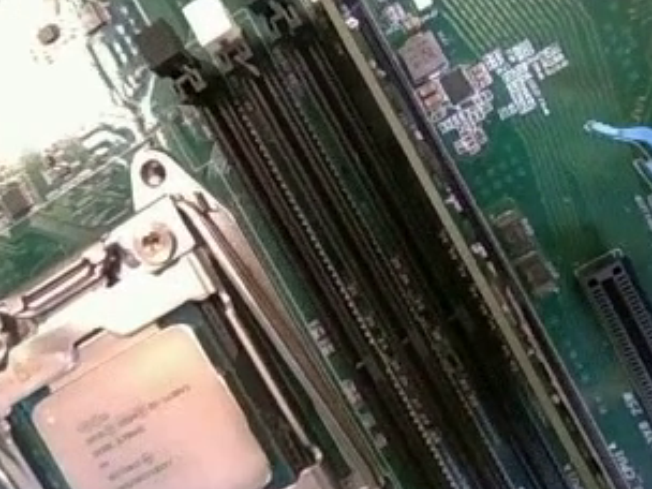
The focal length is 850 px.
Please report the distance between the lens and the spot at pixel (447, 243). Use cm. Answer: Around 16.1 centimetres
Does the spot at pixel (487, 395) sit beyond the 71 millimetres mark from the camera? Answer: Yep
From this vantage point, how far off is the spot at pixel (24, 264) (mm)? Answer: Around 182 millimetres
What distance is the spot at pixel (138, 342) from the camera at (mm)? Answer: Around 170 millimetres
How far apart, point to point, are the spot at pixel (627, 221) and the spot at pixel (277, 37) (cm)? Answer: Around 7.3 centimetres
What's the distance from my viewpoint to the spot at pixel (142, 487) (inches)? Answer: Around 6.8 inches
